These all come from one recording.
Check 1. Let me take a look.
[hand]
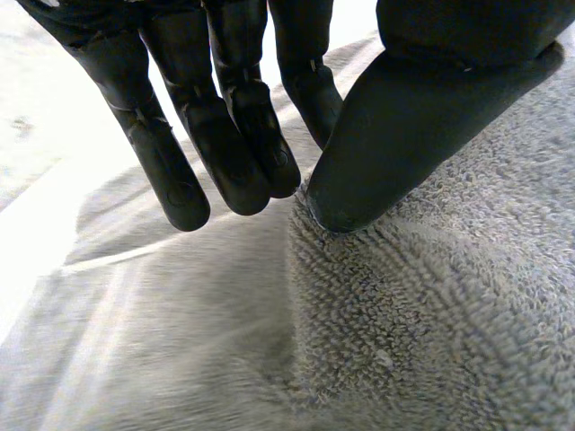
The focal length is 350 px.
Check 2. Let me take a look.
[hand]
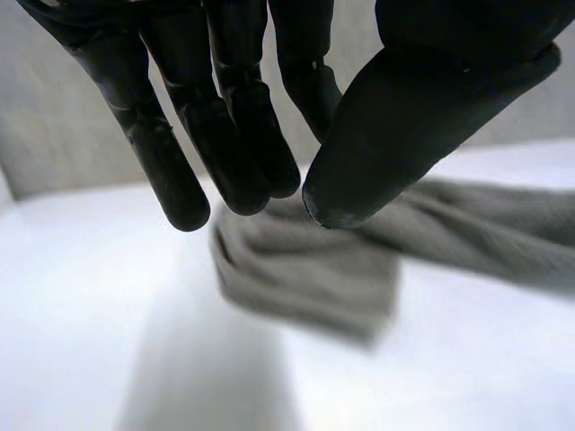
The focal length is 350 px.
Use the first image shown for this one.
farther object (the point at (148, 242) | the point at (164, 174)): point at (148, 242)
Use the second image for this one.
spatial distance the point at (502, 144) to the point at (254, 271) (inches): 26.9
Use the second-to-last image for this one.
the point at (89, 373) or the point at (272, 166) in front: point at (272, 166)
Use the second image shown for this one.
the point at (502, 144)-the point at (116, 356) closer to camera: point at (116, 356)
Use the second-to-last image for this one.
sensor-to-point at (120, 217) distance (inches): 11.3
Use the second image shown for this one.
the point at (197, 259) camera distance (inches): 15.6
